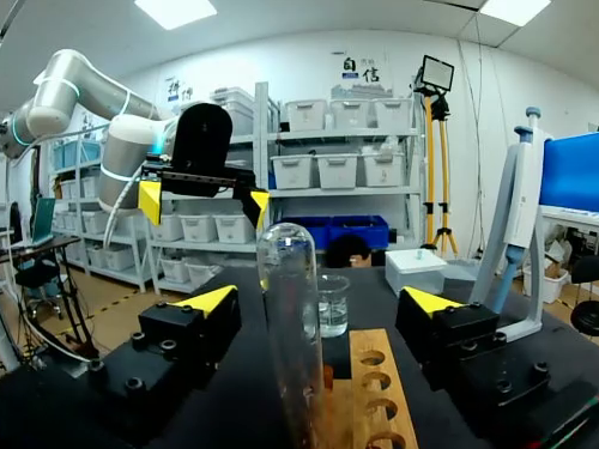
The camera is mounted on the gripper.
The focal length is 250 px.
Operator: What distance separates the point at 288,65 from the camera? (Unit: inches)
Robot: approximately 85.0 inches
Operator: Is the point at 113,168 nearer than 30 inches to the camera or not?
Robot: yes
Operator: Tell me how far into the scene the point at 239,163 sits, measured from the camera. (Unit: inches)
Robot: approximately 73.4 inches
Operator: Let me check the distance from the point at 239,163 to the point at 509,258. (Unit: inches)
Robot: approximately 74.1 inches
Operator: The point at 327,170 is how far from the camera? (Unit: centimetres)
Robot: approximately 166.2 centimetres
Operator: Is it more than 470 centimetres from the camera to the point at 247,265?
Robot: no
